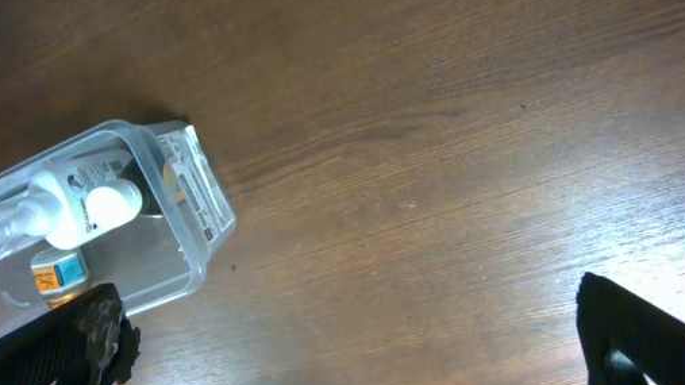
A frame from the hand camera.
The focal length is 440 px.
[request] The white cap @ (115, 200) sits on which side of the fingers, left or right?
[a] left
[b] right
[reply] a
[request] Camera view: the white bottle @ (49, 215) left or right of the gripper?
[a] left
[b] right
[reply] a
[request] How far past the fingertips, in the pointing direction, is the white cap @ (115, 200)?
[a] 17.2 centimetres
[b] 59.3 centimetres
[c] 9.3 centimetres
[d] 32.0 centimetres
[reply] a
